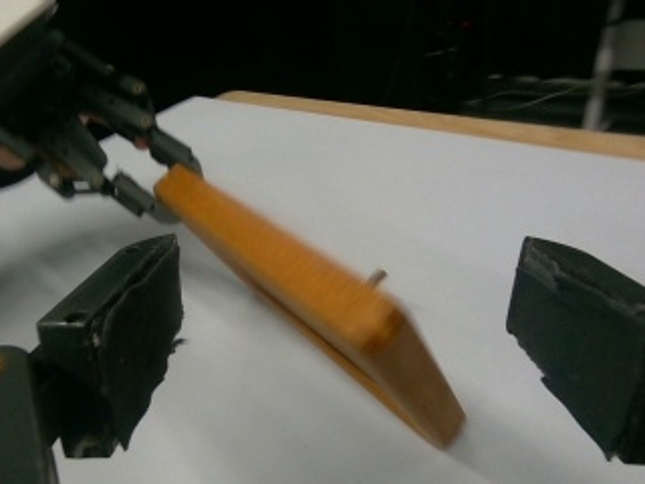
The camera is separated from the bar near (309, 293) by 0.15 meters.
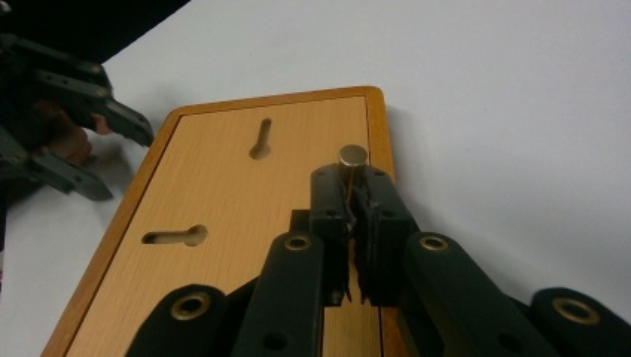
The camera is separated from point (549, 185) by 0.12 meters.
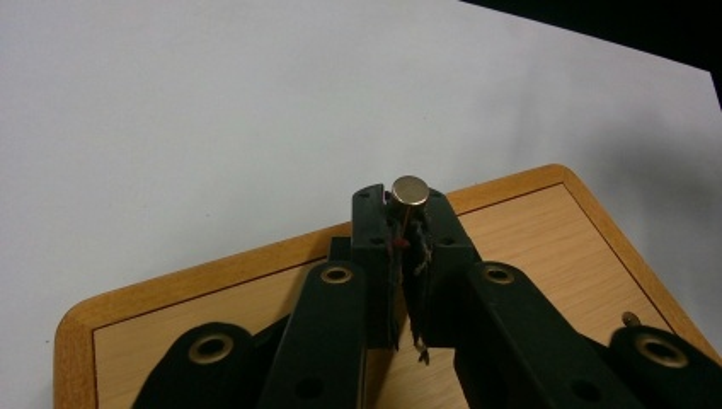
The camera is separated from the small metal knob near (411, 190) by 0.08 meters.
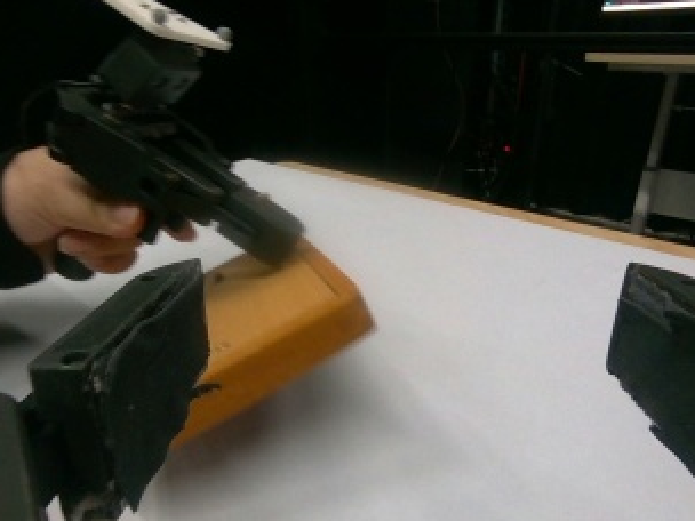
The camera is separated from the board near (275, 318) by 0.22 meters.
